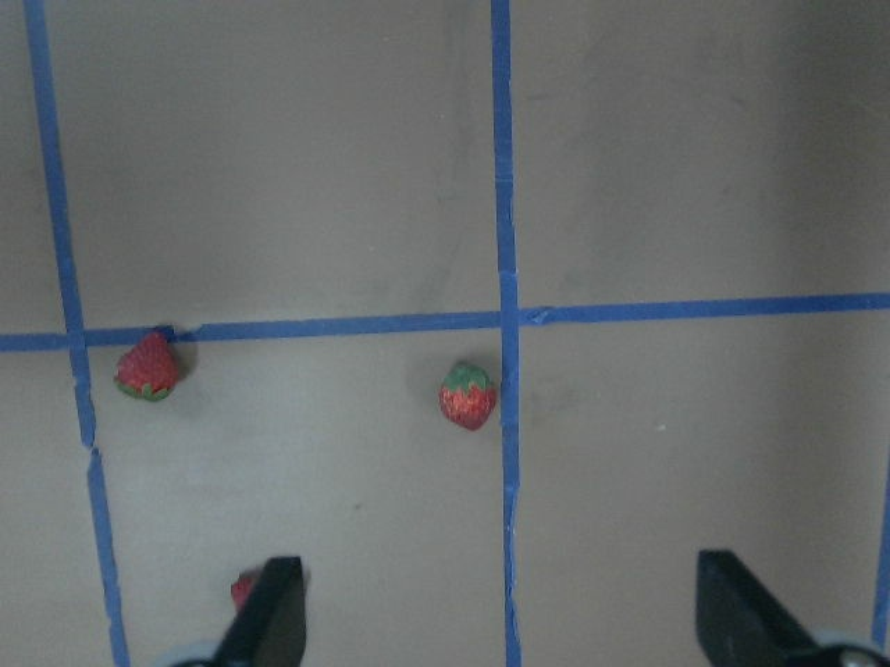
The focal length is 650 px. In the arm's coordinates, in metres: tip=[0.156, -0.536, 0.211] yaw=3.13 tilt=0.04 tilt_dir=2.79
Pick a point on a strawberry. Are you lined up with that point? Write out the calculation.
Strawberry: pixel (467, 395)
Where the gripper would land: (459, 403)
Gap right in the image ≈ 0.004 m
Gap up in the image ≈ 0.004 m
Image right, in the arm's axes = (cos(yaw), sin(yaw)) = (cos(3.13), sin(3.13)) = (-1.000, 0.012)
Image up, in the arm's axes = (-sin(yaw), cos(yaw)) = (-0.012, -1.000)
Move = gap right × image right + gap up × image up = 0.004 × (-1.000, 0.012) + 0.004 × (-0.012, -1.000) = (-0.004, -0.004) m
Goal = tip + move = (0.156, -0.536) + (-0.004, -0.004) = (0.152, -0.540) m
Length of the move = √((-0.004)² + (-0.004)²) = 0.006 m
Lined up (within 0.02 m)? 0.006 < 0.02, so yes
